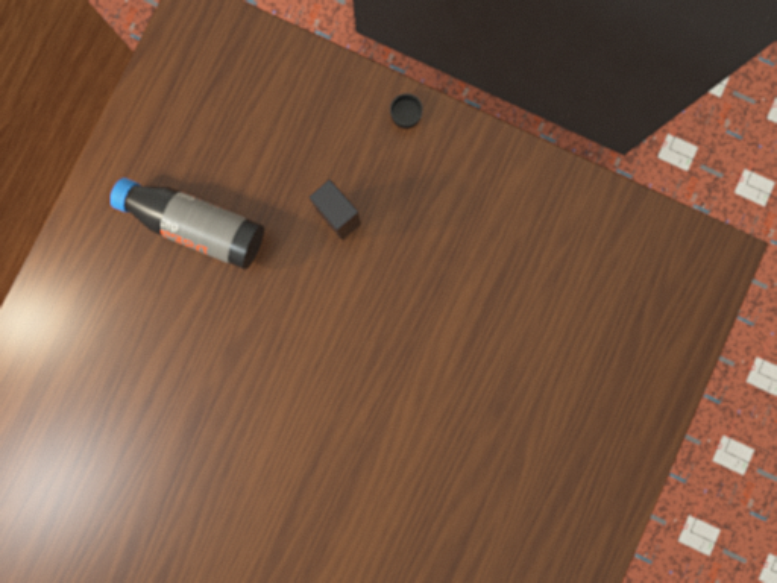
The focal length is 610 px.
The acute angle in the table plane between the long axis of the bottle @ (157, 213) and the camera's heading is 69 degrees.
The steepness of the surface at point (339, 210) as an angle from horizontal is 0 degrees.
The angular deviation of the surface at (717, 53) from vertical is 0 degrees.
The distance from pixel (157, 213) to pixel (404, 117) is 25.2 cm.
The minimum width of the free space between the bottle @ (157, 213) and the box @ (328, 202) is 5.1 cm.
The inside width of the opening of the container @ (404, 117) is 2.9 cm.
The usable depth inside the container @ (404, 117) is 1.2 cm.
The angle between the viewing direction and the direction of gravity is 4 degrees.
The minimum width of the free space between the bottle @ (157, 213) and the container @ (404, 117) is 16.2 cm.
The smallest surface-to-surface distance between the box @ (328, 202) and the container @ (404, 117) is 9.1 cm.
